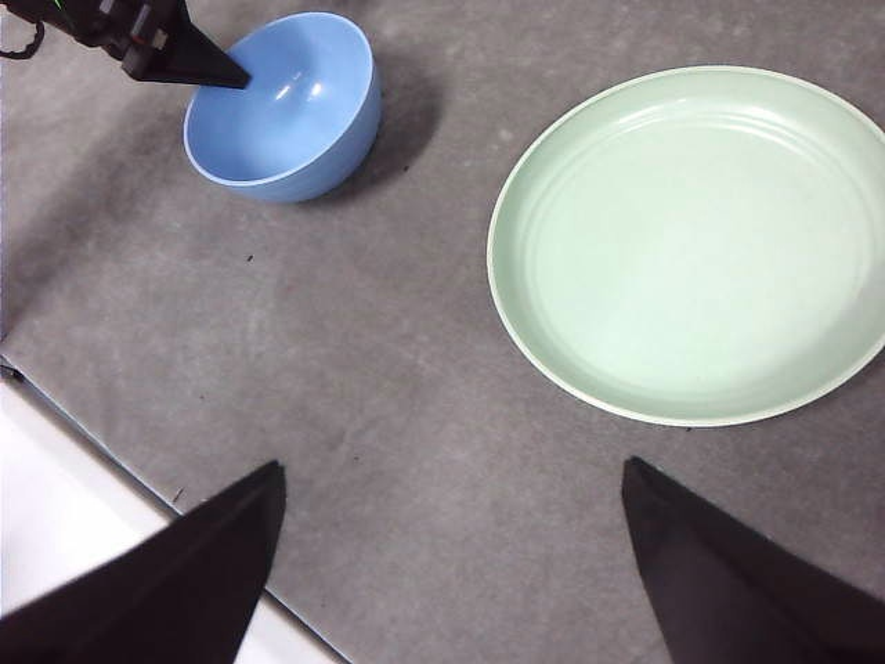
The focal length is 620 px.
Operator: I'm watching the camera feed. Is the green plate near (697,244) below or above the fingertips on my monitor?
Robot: Above
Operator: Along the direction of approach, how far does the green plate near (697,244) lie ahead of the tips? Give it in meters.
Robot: Around 0.218 meters
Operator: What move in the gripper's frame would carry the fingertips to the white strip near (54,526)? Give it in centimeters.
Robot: Left 24.9 centimeters, down 18.3 centimeters, forward 21.5 centimeters
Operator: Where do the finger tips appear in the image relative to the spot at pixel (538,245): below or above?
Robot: Below
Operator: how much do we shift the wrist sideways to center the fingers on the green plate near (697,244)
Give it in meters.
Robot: Right 0.128 meters
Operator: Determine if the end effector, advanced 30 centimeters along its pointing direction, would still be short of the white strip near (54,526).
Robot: No
